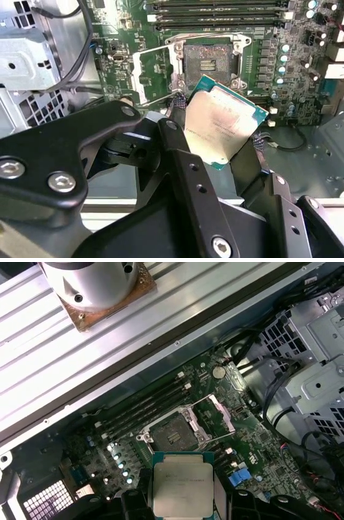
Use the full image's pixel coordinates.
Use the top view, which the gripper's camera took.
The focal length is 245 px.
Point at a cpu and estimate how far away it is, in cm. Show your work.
Location: (221, 123)
Opposite edges: (186, 107), (245, 142)
Span in pixels = sqrt((245 - 186)^2 + (142 - 107)^2) = 69 px
Real span: about 4.1 cm
Distance from the camera = focal length * real span / span in pixels = 245 * 4.1 / 69 = 14.6 cm
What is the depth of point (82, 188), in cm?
6.6
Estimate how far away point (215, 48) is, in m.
0.292
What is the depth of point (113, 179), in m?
0.265
